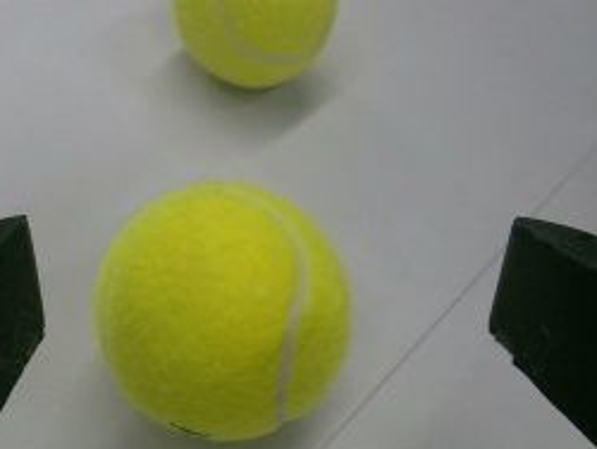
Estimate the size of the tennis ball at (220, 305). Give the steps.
Physical size ~ 6.0 cm
Opposite edges: (166, 196), (279, 423)
Size in pixels = sqrt((279 - 166)**2 + (423 - 196)**2) = 254 px
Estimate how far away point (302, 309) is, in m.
0.113
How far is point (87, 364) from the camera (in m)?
0.160
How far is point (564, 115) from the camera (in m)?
0.253
